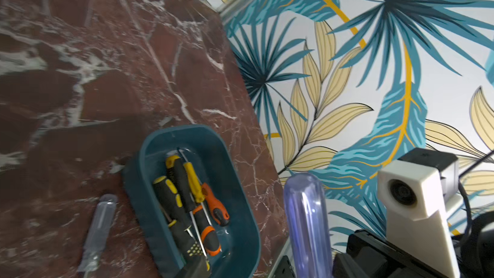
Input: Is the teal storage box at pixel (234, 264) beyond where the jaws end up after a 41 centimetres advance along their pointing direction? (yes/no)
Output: No.
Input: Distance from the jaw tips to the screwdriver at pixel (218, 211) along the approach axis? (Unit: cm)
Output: 21.4 centimetres.
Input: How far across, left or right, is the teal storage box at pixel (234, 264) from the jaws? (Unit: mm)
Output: Left: 61 millimetres.
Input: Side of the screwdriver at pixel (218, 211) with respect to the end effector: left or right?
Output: Left.
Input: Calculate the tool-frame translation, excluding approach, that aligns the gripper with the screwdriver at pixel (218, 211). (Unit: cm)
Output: Left: 9.1 centimetres and down: 17.3 centimetres.
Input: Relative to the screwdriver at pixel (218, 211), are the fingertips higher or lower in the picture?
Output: Lower.
